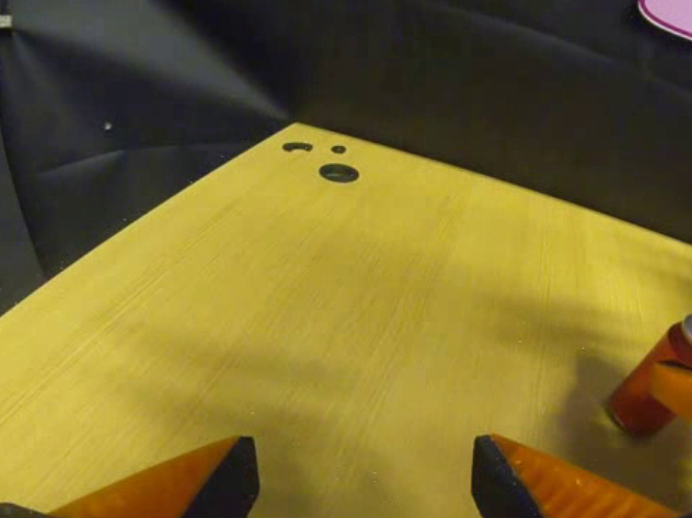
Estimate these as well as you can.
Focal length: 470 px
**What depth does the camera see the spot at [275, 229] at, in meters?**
0.498m

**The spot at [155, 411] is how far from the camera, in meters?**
0.290m

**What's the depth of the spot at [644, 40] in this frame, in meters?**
0.393m

